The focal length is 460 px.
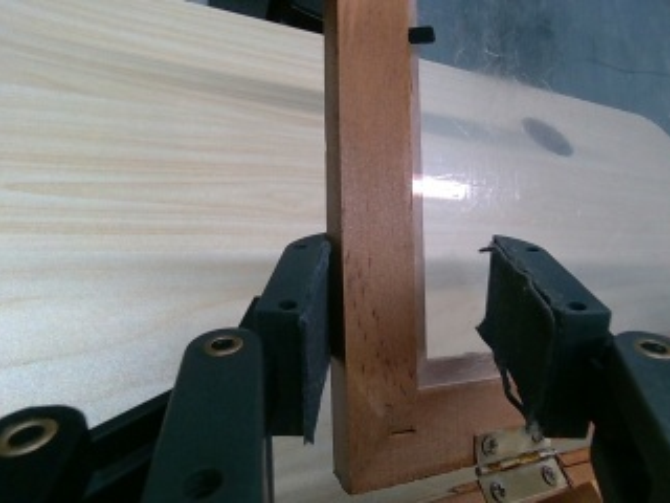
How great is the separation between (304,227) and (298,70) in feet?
0.45

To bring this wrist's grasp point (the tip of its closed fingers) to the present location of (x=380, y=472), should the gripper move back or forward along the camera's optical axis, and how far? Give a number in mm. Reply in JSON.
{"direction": "back", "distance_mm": 28}

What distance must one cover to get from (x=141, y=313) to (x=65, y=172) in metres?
0.07

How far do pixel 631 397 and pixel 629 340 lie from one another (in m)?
0.01

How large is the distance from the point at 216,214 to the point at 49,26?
0.449 ft

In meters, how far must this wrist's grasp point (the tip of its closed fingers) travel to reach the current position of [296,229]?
0.10

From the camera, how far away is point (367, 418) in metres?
0.09

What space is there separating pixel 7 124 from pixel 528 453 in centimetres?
21.0

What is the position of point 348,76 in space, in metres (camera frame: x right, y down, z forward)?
(0.003, -0.036, 0.094)

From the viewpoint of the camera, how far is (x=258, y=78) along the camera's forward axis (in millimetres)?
268

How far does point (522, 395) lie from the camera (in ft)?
0.27

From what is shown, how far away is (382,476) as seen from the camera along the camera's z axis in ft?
0.28

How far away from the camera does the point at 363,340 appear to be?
88mm

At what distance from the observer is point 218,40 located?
11.00 inches

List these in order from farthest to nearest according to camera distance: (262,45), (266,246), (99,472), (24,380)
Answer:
(262,45) → (266,246) → (24,380) → (99,472)

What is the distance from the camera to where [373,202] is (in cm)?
9.2

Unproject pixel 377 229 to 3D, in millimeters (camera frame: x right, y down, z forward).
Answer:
(9, -4, 92)

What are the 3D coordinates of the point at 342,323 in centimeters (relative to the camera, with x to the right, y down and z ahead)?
(0.2, 1.4, 8.9)

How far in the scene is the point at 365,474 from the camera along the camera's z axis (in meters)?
0.08

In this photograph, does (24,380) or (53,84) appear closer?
(24,380)

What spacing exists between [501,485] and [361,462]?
0.089 feet

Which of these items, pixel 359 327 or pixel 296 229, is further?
pixel 296 229

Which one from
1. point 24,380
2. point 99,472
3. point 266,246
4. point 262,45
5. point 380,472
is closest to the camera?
point 99,472

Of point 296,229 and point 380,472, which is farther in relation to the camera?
point 296,229

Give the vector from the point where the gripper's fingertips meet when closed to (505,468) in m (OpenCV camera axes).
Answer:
(0.013, 0.034, -0.027)

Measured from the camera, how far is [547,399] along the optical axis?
7.5 centimetres

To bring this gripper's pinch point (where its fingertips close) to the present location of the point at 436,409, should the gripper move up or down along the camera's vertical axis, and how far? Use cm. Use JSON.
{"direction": "down", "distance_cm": 2.4}
